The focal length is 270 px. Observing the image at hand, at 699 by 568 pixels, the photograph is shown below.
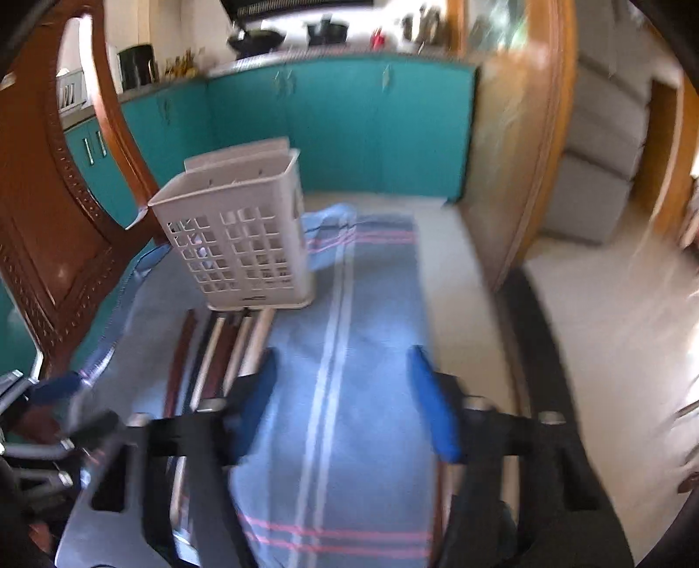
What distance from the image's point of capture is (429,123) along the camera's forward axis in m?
1.022

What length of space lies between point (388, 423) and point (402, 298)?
139 mm

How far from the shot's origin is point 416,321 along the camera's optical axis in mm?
270

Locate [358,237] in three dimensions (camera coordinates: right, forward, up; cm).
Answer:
(1.8, 36.8, 6.3)

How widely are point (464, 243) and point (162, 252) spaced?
3.694 feet

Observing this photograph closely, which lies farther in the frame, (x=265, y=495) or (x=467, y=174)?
(x=467, y=174)

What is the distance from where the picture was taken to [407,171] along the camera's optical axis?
47.70 inches

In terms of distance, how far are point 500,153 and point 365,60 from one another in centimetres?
67.7

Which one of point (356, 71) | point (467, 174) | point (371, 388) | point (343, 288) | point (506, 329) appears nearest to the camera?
point (371, 388)

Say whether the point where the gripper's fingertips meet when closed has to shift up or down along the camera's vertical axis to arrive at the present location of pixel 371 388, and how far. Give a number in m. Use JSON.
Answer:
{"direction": "down", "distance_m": 0.057}

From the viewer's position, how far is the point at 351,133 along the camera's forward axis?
3.624ft

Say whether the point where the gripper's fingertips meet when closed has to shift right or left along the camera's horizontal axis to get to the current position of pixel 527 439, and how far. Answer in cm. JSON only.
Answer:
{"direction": "right", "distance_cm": 5.3}

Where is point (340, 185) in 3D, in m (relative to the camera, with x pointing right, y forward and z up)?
(-0.027, 1.307, 0.501)

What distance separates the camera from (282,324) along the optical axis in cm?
29.0

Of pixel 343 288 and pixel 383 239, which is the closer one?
pixel 343 288

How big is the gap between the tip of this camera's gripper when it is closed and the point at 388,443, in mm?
115

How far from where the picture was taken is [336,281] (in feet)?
1.058

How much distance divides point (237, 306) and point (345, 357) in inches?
5.25

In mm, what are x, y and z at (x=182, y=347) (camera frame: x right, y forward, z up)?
(-192, 268, -75)

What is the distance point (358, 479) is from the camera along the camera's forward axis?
0.171 m

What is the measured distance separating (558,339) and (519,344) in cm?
21.1

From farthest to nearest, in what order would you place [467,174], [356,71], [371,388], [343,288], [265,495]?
[467,174] → [356,71] → [343,288] → [371,388] → [265,495]

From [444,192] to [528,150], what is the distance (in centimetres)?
72.3

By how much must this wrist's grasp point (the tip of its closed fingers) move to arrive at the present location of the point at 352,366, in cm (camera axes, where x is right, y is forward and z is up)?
(0.5, 11.7, -4.1)

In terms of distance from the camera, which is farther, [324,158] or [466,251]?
[324,158]

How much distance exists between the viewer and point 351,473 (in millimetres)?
175

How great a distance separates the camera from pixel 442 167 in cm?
117.0
